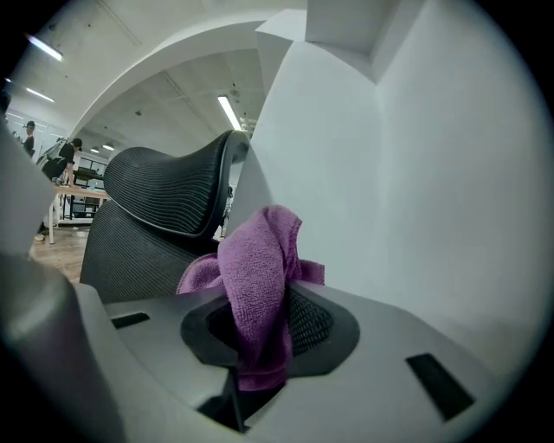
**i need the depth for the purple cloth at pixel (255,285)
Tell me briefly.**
The purple cloth at pixel (255,285) sits about 7.7 cm away.

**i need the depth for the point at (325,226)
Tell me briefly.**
The point at (325,226) sits about 15.7 cm away.

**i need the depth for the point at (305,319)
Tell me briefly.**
The point at (305,319) sits about 7.0 cm away.

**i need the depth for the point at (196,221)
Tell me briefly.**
The point at (196,221) sits about 11.9 cm away.

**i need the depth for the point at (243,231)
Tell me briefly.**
The point at (243,231) sits about 9.7 cm away.

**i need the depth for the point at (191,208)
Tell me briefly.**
The point at (191,208) sits about 12.5 cm away.

